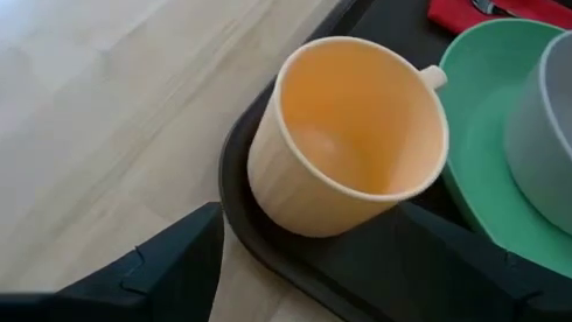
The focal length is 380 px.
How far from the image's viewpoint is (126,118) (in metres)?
0.240

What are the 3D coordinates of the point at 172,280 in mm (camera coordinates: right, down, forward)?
(-21, 22, 69)

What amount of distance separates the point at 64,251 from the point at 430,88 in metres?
0.209

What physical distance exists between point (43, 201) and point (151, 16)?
152 millimetres

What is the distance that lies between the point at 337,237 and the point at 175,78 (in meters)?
0.154

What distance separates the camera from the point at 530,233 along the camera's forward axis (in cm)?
27.1

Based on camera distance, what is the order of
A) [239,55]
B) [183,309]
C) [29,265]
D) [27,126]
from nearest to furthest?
[183,309] → [29,265] → [27,126] → [239,55]

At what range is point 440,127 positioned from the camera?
18.0 cm

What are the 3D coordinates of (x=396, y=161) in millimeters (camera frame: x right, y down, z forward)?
(62, 0, 213)

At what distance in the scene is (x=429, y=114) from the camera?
0.618 ft

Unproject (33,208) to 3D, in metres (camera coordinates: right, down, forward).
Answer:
(-0.139, 0.026, 0.205)

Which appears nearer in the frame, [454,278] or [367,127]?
[454,278]

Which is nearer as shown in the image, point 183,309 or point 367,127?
point 183,309

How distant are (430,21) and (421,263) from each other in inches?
12.53

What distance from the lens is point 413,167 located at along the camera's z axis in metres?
0.191

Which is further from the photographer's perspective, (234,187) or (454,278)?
(234,187)

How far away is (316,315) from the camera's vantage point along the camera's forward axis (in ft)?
0.724

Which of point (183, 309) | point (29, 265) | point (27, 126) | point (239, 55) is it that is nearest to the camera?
point (183, 309)

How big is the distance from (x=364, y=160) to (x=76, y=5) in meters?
0.230

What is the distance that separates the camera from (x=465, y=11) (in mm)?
363

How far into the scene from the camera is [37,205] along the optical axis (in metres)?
0.206

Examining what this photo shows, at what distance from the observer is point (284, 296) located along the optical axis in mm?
220
